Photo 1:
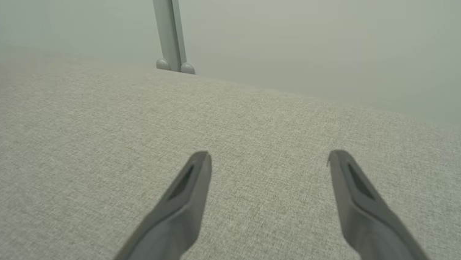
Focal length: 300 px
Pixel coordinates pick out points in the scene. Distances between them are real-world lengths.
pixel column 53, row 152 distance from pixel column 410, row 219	24.5 centimeters.
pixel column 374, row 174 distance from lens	19.8 centimeters.
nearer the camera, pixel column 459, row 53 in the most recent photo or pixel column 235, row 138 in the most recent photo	Pixel column 235, row 138 in the most recent photo.
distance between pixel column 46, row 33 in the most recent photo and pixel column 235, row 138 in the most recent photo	90.7 centimeters.
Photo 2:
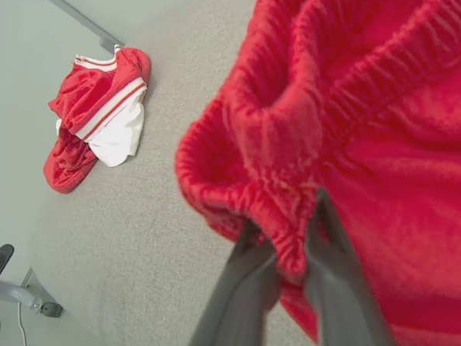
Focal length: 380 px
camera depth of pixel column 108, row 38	139.3 centimeters.
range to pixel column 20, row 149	125.1 centimeters.
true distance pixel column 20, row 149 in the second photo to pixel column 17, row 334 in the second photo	60.5 centimeters.
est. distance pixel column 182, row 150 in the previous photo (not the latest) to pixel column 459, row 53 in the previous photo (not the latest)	48.0 centimeters.
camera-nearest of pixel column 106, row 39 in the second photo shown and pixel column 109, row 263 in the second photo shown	Pixel column 109, row 263 in the second photo shown.
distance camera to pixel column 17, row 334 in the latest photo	133.2 centimeters.
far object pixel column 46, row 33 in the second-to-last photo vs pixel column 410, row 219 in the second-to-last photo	Pixel column 46, row 33 in the second-to-last photo.
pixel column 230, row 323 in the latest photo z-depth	6.5 centimeters.
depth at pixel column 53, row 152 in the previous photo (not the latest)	23.1 centimeters.
